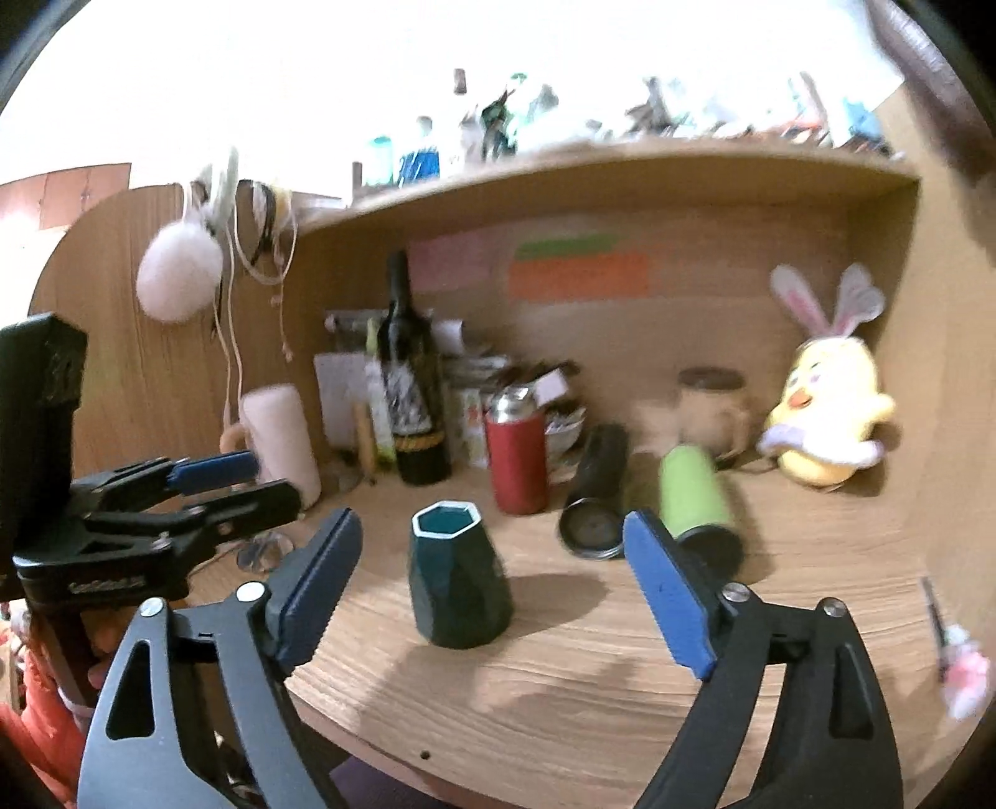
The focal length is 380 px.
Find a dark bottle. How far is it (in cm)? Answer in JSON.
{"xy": [409, 361], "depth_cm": 44.2}
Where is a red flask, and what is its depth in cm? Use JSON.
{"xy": [513, 422], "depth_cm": 36.8}
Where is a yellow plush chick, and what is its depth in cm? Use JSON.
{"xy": [817, 430], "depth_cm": 29.5}
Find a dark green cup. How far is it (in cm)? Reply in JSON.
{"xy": [461, 597], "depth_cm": 22.2}
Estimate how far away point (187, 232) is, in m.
0.28
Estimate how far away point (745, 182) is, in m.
0.28
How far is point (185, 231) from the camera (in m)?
0.28
